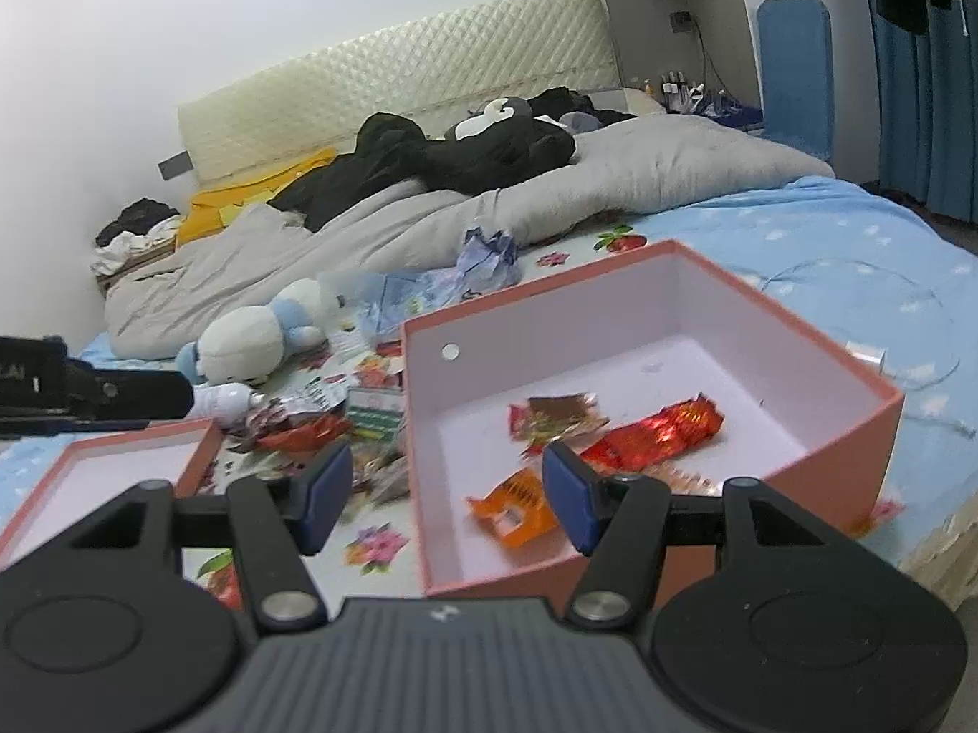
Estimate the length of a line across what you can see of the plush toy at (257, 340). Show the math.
Real size ≈ 10.3 cm
Opposite edges: (238, 308), (274, 370)
Apparent size = sqrt((274 - 238)^2 + (370 - 308)^2) = 72 px
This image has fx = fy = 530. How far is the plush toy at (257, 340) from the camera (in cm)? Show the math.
Distance from the camera = focal length * real size / apparent size = 530 * 10.3 / 72 = 75.8 cm
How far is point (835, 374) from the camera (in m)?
0.305
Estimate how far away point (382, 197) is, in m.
1.066
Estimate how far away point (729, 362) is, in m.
0.480
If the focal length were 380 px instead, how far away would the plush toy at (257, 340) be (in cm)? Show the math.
Distance from the camera = focal length * real size / apparent size = 380 * 10.3 / 72 = 54.4 cm
